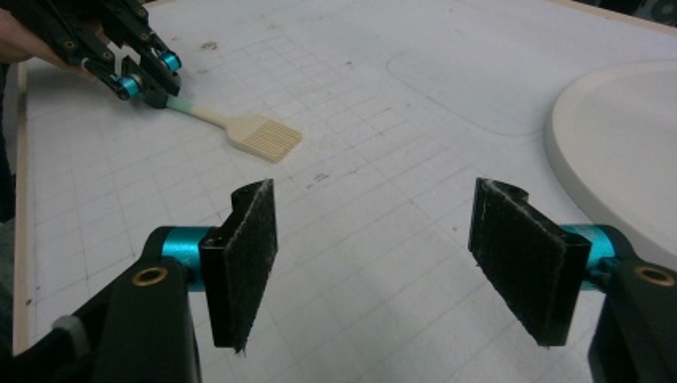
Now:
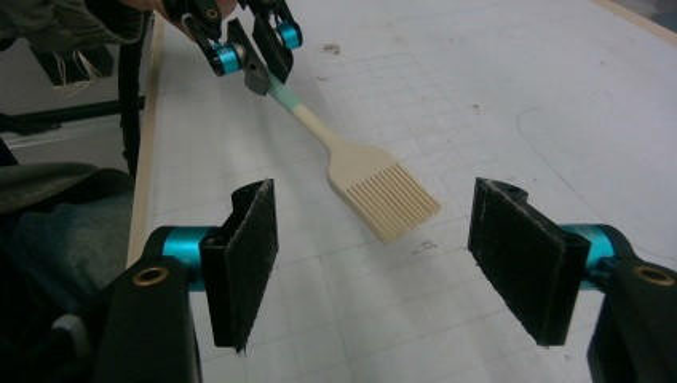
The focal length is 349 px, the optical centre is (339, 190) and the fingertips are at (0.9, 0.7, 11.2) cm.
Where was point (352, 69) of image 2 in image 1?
[231, 58]
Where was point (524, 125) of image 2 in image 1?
[393, 67]
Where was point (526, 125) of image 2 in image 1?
[395, 67]
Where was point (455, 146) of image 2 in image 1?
[335, 96]
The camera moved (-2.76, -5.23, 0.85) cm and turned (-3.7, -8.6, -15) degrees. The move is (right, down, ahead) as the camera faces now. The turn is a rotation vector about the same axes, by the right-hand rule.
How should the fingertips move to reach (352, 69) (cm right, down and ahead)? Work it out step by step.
In image 1: (231, 58)
Lens distortion: small
With the camera's turn undone = (231, 58) rotated by (3.7, 8.6, 15) degrees = (324, 19)
Shift in y = 19 − 69 = -50 px
Pixels from centre = 19 − 190 = -171 px
Depth = (focal length × move down − pixels from centre × move ahead) / shift = (349 × (-5.23) − (-171) × 0.85) / (-50) = (-1825.27 − (-145.35)) / (-50) = -1679.92 / (-50) = 33.6 cm
Right of the camera = (x − centre x) × depth / focal length = (352 − 339) × 33.6 / 349 = 1.3 cm
Down from the camera = (y − centre y) × depth / focal length = (69 − 190) × 33.6 / 349 = -11.6 cm
Offset = (right, down, depth) − fingertips = (1.3, -11.6, 33.6) − (0.9, 0.7, 11.2) = (0.4, -12.3, 22.4) cm
Between the fingers? no
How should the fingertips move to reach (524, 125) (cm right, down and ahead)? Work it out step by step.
In image 1: (393, 67)
Lens distortion: small
With the camera's turn undone = (393, 67) rotated by (3.7, 8.6, 15) degrees = (486, 62)
Shift in y = 62 − 125 = -63 px
Pixels from centre = 62 − 190 = -128 px
Depth = (focal length × move down − pixels from centre × move ahead) / shift = (349 × (-5.23) − (-128) × 0.85) / (-63) = (-1825.27 − (-108.8)) / (-63) = -1716.47 / (-63) = 27.2 cm
Right of the camera ≈ 14.5 cm
Down from the camera ≈ -5.2 cm
Offset = (right, down, depth) − fingertips = (14.5, -5.2, 27.2) − (0.9, 0.7, 11.2) = (13.6, -5.9, 16.0) cm
Between the fingers? no
